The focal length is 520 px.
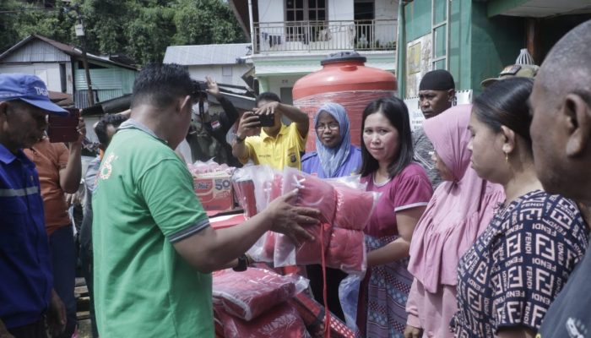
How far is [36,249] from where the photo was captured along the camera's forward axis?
2.39m

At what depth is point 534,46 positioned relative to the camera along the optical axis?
7.23 metres

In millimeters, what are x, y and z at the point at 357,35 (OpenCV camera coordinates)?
(2137, -4608, 17969)

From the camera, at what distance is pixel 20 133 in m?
2.38

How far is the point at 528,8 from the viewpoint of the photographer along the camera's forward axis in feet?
21.8

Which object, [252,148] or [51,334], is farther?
[252,148]

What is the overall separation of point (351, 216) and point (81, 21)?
18.1m

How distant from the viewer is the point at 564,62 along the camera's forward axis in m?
0.79

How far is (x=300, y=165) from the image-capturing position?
3869 millimetres

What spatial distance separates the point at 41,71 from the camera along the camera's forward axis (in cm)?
2691

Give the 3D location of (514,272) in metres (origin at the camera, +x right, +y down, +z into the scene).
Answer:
(0.57, 0.27, 1.37)

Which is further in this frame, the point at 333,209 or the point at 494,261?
the point at 333,209

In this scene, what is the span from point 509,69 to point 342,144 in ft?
5.53

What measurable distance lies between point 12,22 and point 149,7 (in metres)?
9.07

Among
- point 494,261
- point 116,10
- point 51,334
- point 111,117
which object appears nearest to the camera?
point 494,261

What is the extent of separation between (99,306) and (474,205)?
1.41m

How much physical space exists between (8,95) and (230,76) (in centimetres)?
2947

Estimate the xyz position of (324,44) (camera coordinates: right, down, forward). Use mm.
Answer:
(963, -4117, 17250)

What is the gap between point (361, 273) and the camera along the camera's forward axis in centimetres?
211

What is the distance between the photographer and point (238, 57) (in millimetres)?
29984

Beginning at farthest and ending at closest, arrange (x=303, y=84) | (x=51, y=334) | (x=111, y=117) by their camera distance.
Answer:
(x=303, y=84) → (x=111, y=117) → (x=51, y=334)

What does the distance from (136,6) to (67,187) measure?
3351 centimetres

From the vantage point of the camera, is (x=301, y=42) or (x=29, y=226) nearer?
(x=29, y=226)
